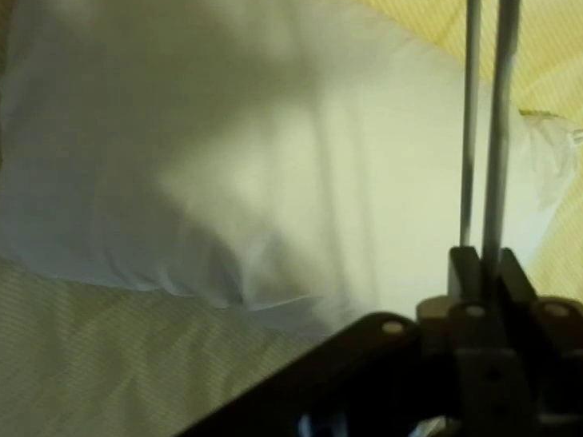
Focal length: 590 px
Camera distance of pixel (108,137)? Close to 528 millimeters.
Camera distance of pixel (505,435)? Close to 80 millimeters.
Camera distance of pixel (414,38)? Close to 600 millimeters.
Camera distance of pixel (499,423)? Close to 83 millimeters.
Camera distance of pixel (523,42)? Close to 718 millimeters.
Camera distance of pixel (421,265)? Close to 650 millimeters.
